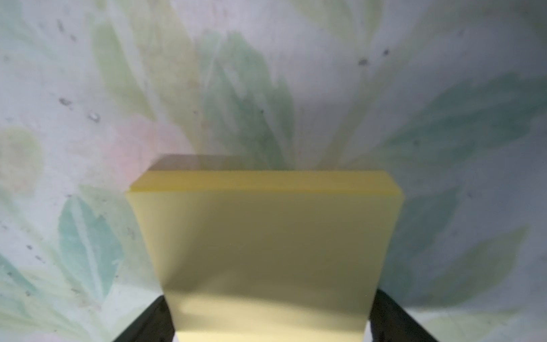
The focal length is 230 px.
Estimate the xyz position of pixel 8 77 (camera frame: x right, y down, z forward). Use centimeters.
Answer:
(-7.5, -2.4, 6.1)

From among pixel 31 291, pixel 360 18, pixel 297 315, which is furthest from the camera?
pixel 31 291

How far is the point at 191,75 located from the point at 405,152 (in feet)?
0.209

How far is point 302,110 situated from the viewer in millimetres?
63

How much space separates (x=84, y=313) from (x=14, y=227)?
0.168 feet

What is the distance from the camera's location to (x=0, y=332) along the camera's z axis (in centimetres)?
12.0

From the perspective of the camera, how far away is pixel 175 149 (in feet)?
0.227

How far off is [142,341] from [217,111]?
0.074 meters

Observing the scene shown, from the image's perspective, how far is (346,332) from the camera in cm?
8.5

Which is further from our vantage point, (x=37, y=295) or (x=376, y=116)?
(x=37, y=295)

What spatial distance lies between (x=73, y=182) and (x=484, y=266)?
149 millimetres

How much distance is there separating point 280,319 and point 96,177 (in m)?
0.080

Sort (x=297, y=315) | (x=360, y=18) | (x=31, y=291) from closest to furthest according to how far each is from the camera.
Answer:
(x=360, y=18)
(x=297, y=315)
(x=31, y=291)

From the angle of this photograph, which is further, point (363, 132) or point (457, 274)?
point (457, 274)

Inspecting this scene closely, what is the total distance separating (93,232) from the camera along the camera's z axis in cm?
8.5

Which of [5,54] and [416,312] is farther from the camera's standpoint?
[416,312]

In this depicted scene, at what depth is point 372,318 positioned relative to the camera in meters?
0.087

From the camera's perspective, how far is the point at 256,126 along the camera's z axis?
0.065m

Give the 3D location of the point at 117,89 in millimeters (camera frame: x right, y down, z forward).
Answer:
(-44, -21, 62)

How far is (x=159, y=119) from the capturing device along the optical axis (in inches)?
2.57

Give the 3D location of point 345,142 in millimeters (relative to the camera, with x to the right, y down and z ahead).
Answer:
(21, -8, 67)

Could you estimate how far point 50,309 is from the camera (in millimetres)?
108

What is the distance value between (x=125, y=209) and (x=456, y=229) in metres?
0.116
